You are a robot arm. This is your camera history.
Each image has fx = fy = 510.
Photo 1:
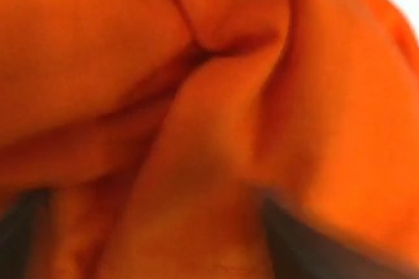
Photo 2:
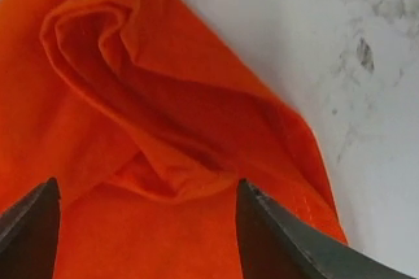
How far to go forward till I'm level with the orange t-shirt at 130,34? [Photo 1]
2.0cm
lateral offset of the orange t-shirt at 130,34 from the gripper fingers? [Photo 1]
left 0.4cm
